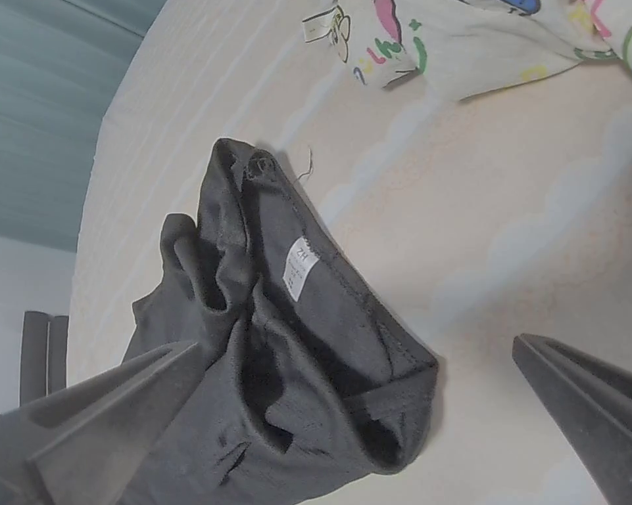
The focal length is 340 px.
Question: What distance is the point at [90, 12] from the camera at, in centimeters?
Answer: That's 105.8 cm.

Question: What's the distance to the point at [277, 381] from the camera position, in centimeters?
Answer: Depth: 16.8 cm.

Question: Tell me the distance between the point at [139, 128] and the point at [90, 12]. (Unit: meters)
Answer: About 1.089 m, straight-line.

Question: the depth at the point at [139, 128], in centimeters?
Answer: Maybe 57.4 cm.

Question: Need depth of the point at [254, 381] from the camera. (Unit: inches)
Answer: Roughly 7.0 in.

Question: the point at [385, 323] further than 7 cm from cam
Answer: yes

